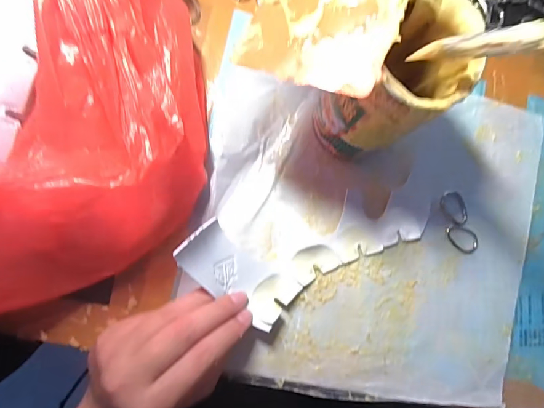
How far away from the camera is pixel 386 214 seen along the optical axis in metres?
0.303

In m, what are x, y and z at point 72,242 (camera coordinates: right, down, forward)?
(-0.123, 0.024, 0.244)

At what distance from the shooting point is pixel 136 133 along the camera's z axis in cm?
19.4

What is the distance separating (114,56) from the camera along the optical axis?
19.1 centimetres

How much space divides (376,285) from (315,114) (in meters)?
0.142

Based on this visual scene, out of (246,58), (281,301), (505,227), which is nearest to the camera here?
(246,58)

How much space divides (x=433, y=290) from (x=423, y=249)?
34 mm

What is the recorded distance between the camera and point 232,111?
0.928 ft

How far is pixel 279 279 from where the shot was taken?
287 millimetres

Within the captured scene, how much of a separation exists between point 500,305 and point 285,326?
7.12 inches

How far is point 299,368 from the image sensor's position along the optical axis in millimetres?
289

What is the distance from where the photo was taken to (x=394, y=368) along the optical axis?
296 millimetres

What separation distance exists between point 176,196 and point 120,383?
121 mm

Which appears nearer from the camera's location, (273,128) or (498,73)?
(273,128)

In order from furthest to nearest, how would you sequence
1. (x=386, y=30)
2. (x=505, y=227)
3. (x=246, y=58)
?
(x=505, y=227)
(x=246, y=58)
(x=386, y=30)

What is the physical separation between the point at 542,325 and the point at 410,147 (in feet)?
0.615

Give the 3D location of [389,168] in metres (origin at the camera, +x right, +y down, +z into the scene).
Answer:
(0.095, -0.028, 0.306)

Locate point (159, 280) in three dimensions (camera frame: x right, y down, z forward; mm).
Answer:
(-82, 56, 284)

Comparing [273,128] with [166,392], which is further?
[273,128]

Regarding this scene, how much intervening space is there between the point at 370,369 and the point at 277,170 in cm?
17.1

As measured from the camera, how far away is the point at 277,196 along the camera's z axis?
30.0 centimetres

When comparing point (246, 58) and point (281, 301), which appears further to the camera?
point (281, 301)

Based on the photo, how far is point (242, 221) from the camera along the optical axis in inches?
11.62
